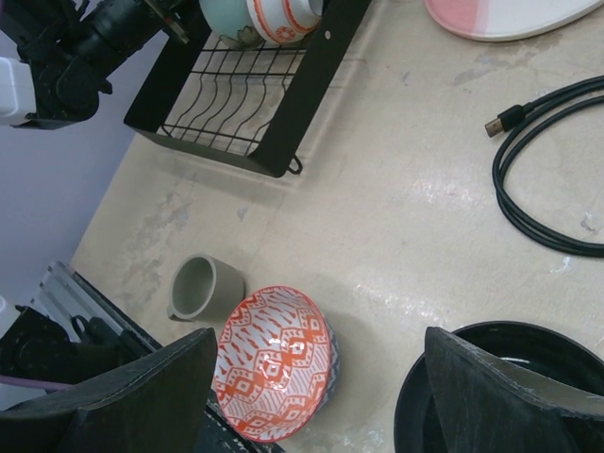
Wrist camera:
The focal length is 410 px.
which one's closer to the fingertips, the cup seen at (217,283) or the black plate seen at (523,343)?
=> the black plate
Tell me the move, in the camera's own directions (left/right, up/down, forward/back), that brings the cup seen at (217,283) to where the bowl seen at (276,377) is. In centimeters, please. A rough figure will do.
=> 6 cm to the right, then 8 cm down, then 3 cm back
